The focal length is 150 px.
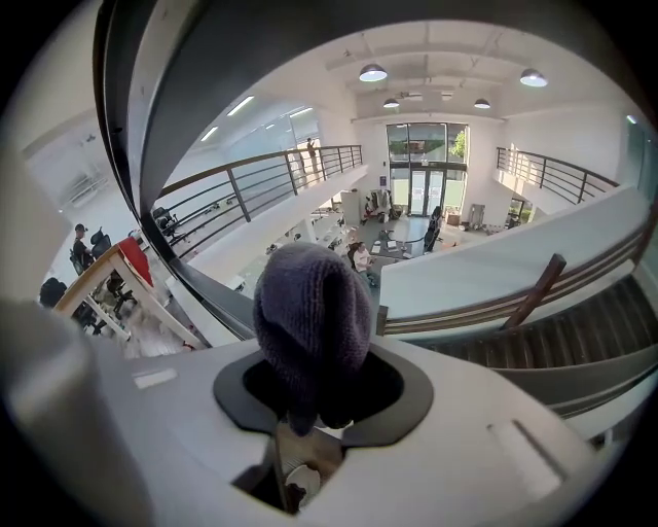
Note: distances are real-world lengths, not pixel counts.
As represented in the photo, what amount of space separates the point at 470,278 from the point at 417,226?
14.466ft

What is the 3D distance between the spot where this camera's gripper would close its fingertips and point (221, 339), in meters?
0.73

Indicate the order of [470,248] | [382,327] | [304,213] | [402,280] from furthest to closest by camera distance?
[304,213]
[382,327]
[402,280]
[470,248]

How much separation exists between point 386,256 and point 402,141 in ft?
13.99

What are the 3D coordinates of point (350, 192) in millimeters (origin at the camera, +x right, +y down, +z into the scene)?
(884, -2593, 5768)

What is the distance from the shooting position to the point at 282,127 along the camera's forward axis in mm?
3289

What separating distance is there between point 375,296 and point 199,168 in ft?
22.54

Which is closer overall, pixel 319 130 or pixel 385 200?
pixel 319 130

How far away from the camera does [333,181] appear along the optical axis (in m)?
3.16

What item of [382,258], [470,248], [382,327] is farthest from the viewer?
[382,258]

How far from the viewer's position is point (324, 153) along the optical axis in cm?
325.3

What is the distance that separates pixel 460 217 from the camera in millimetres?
4579

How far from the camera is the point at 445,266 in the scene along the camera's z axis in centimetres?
125.2

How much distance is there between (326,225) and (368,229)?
2391 mm

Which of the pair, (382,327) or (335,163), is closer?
(382,327)

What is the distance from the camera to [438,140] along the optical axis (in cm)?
370.2

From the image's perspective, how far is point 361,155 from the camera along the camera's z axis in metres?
4.96

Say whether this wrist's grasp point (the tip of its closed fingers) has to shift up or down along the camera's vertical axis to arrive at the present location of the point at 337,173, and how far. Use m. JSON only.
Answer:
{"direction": "up", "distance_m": 2.272}

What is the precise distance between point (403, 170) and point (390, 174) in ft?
1.67

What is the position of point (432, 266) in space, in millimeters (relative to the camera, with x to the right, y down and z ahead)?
(992, 65, 1306)

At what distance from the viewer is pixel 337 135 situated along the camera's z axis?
11.498 ft

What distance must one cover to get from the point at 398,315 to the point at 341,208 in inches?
207.53

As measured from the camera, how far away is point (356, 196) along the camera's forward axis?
575.7 centimetres

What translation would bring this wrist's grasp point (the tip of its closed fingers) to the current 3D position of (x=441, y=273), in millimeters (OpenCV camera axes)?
(1111, 83, 1196)

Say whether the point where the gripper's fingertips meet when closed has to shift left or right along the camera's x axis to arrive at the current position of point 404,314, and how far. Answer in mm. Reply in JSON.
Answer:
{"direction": "right", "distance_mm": 987}

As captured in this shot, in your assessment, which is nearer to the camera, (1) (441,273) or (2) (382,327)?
(1) (441,273)

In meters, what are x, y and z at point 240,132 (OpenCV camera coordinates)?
(-2.756, -4.007, 3.694)
